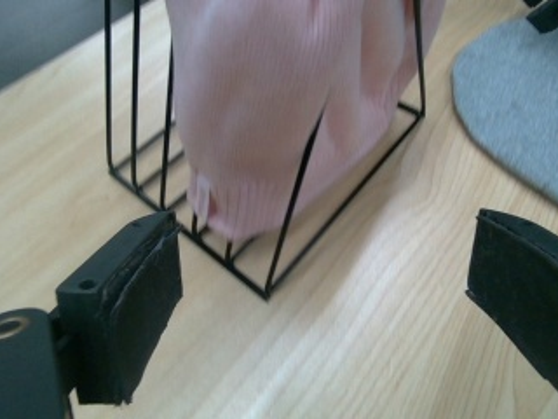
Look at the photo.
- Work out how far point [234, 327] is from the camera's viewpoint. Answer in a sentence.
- From where the picture was taken, point [234, 327] is about 218 millimeters away.
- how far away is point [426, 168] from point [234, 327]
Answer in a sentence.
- The real-world distance between point [234, 327] and point [426, 168] is approximately 171 millimeters.
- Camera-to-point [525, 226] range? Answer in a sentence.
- From where the picture was taken, point [525, 226] is about 84 millimeters away.
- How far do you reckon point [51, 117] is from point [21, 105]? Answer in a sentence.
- The straight-line distance between point [51, 117] and point [21, 105] is 40 millimeters.
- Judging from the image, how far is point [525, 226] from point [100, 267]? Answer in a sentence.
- Point [100, 267] lies at a distance from point [525, 226] of about 90 millimeters.
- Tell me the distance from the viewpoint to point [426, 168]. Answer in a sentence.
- The estimated depth of point [426, 168] from the camera is 269 millimeters.
